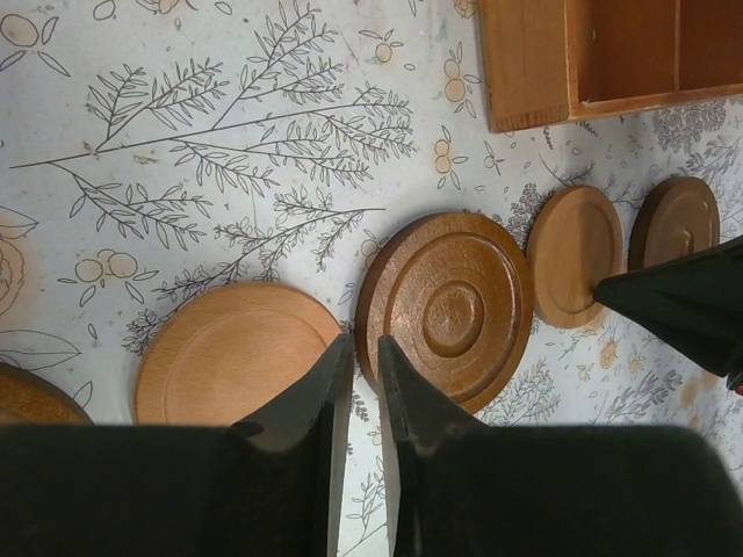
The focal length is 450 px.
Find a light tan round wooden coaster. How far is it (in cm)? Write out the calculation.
Pixel: (574, 250)
Edge pixels: (574, 186), (574, 327)
Apparent size = 327 - 186 = 141 px
Real size: about 8.9 cm
Depth = focal length * real size / apparent size = 450 * 8.9 / 141 = 28.4 cm
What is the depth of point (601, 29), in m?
0.256
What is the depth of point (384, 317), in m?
0.209
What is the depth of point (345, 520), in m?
0.227
